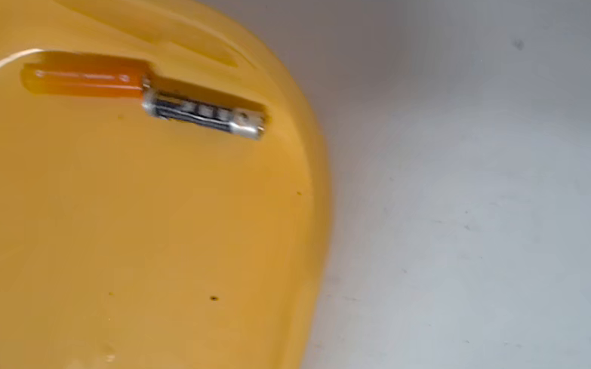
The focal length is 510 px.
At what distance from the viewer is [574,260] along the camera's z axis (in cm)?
18.5

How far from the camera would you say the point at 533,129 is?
188mm

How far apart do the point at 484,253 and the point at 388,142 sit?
0.055 meters

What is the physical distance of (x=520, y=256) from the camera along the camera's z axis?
18.9 cm

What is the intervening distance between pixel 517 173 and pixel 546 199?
0.015 meters

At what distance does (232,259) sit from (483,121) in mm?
110

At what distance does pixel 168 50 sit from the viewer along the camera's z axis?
20.9 centimetres

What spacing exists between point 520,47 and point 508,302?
0.091 m

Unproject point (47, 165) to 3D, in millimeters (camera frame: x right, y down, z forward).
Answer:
(-93, -4, 219)

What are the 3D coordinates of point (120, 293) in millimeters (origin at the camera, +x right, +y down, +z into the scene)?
(-68, 42, 214)

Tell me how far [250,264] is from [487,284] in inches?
3.74

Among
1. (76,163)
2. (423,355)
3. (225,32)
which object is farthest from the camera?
(76,163)

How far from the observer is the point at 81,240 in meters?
0.217

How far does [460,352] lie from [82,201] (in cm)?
15.9

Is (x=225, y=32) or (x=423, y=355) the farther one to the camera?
(x=423, y=355)

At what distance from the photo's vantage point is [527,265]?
0.617ft

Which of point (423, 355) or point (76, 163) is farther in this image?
point (76, 163)

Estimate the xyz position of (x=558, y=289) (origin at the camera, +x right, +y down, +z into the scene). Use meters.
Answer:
(0.105, 0.038, 0.186)

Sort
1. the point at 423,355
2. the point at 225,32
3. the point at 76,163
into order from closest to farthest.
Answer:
the point at 225,32 < the point at 423,355 < the point at 76,163

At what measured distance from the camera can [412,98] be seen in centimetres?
19.7

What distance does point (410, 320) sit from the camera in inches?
7.72

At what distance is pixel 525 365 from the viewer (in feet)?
0.615
